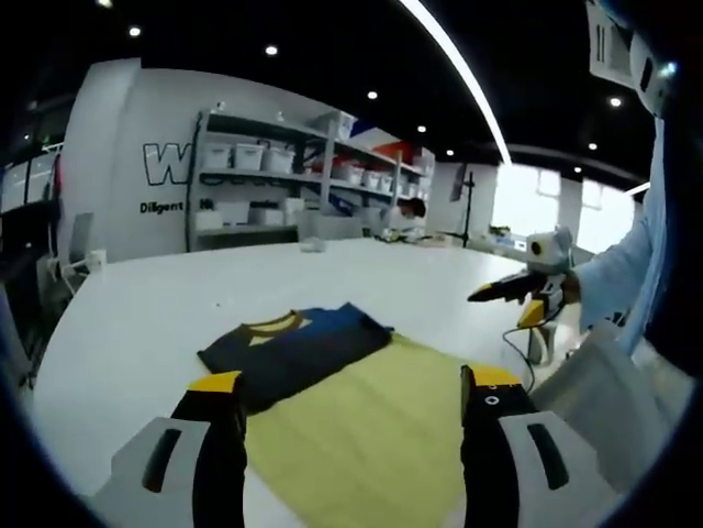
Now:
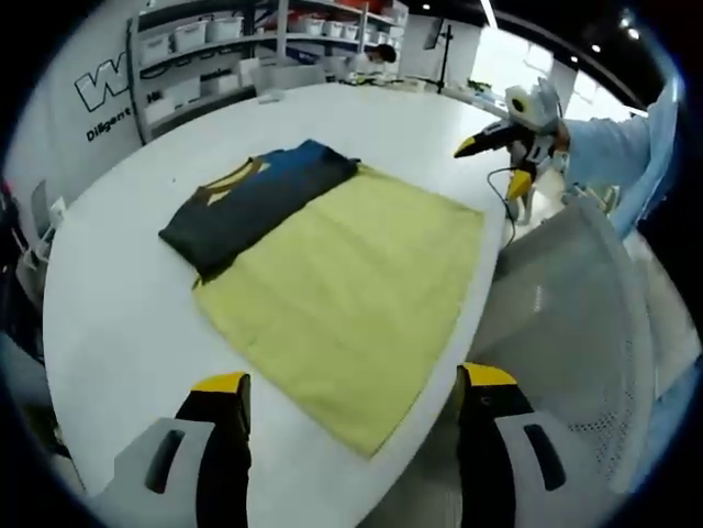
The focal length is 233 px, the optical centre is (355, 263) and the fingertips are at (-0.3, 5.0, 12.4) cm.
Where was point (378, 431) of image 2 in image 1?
out of view
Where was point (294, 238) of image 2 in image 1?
[330, 398]
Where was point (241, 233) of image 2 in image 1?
[279, 385]
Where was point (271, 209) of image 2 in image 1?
[311, 368]
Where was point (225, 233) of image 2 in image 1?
[264, 381]
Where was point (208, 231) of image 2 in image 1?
[247, 372]
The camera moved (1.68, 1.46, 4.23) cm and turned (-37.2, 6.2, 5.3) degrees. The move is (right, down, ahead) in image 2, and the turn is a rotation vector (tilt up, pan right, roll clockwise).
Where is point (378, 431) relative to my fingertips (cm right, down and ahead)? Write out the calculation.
Match in image 1: out of view, so can't triangulate
Depth ~ 15.3 cm
Right of the camera ~ 1.9 cm
Down from the camera ~ 13.7 cm
From the fingertips = (right, down, depth) - fingertips = (1.9, 13.7, 15.3) - (-0.3, 5.0, 12.4) = (2.2, 8.7, 2.9) cm
Between the fingers? no
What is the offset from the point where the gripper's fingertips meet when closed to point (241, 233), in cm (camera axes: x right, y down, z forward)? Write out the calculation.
Match in image 1: (279, 385)
Lens distortion: too large to triangulate
Depth ~ 26.7 cm
Right of the camera ~ -14.4 cm
Down from the camera ~ -3.7 cm
From the fingertips = (right, down, depth) - fingertips = (-14.4, -3.7, 26.7) - (-0.3, 5.0, 12.4) = (-14.1, -8.7, 14.3) cm
Between the fingers? no
